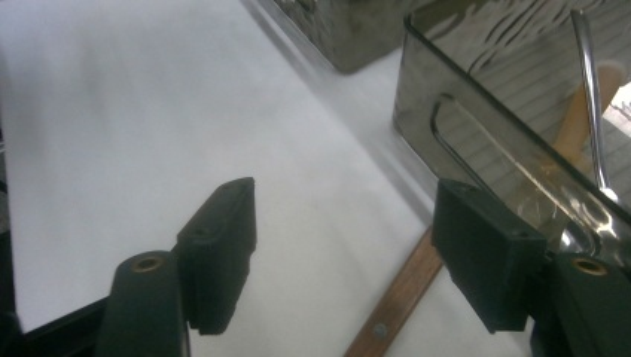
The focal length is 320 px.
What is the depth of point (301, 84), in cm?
23.4
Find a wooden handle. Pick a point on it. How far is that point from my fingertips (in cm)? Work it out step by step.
Where the fingertips would meet: at (340, 203), depth: about 11.2 cm
Wooden handle: at (414, 277), depth: about 15.6 cm
Ahead = object depth - fingertip depth = 15.6 - 11.2 = 4.4 cm
Right of the fingertips: about 4.0 cm
Down from the fingertips: about 3.9 cm
Straight-line distance = sqrt(ahead^2 + right^2 + down^2) = sqrt(4.4^2 + 4.0^2 + 3.9^2) = 7.1 cm
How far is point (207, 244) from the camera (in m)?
0.067
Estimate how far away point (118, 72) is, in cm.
25.9
